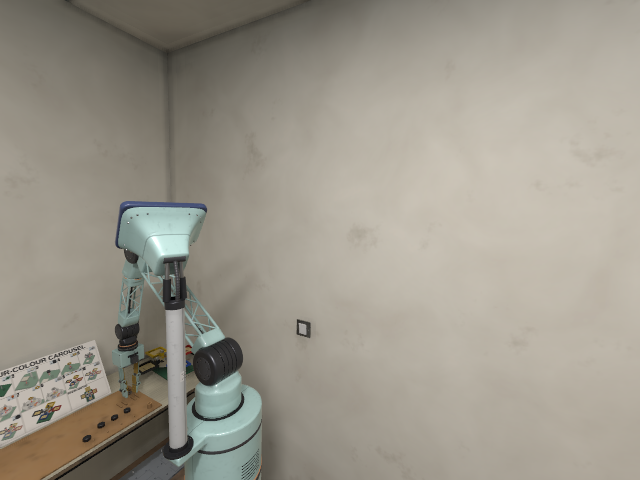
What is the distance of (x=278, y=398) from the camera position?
5.375 feet

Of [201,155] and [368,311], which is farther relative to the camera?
[201,155]

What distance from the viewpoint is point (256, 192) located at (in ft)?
5.21

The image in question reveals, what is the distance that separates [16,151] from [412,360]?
2013mm

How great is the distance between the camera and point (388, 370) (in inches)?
51.34

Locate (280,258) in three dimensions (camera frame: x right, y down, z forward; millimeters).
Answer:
(-215, 101, 1547)

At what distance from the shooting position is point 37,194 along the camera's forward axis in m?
1.36

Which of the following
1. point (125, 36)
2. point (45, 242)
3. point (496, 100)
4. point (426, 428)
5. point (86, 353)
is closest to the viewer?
point (496, 100)

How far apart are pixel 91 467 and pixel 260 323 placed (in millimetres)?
1303

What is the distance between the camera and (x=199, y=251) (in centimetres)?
186.0

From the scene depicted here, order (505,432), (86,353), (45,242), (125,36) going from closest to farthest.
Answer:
1. (505,432)
2. (45,242)
3. (86,353)
4. (125,36)

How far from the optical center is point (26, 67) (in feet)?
4.25

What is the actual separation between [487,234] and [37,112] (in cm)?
206.5

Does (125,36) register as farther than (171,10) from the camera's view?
Yes

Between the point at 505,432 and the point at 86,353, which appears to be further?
the point at 86,353

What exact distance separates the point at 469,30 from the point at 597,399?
4.484ft

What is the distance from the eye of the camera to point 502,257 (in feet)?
3.46

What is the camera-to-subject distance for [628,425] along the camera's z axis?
925 mm

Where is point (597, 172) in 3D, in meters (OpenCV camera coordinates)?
(0.890, -0.216, 0.910)

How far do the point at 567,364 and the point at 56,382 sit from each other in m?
2.20

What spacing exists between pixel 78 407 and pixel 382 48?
220.4 centimetres

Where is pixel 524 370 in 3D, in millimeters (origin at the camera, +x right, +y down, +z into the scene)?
(757, 483, 1050)

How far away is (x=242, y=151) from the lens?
161.3cm
